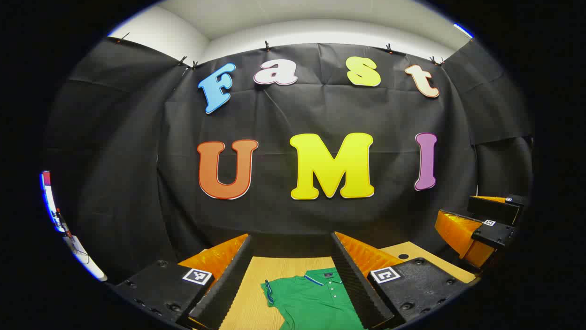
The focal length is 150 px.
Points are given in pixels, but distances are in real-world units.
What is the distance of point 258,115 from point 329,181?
15.90 inches

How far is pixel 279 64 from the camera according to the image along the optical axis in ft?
1.852

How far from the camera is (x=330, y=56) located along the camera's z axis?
21.68 inches

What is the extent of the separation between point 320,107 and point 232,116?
0.364m

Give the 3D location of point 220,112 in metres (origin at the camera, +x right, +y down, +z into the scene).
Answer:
(-0.316, -0.261, 0.567)

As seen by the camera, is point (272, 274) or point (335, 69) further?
point (335, 69)

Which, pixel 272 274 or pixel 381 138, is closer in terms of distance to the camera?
pixel 272 274

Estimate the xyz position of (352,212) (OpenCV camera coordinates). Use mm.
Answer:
(240, 216, 547)

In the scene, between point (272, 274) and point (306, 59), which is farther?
point (306, 59)

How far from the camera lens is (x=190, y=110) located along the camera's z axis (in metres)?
0.559

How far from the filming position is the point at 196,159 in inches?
22.07

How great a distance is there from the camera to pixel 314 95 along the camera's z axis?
0.562 meters

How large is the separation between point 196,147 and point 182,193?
0.244 metres

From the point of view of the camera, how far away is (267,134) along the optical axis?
562mm

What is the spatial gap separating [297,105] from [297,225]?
1.785 feet

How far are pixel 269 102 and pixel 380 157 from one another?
20.62 inches

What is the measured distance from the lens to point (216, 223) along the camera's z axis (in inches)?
21.59

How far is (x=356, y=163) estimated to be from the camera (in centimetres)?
54.8

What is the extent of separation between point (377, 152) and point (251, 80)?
660mm

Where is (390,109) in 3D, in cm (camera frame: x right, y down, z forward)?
(44.4, -29.0, 54.1)

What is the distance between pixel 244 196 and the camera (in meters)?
0.553
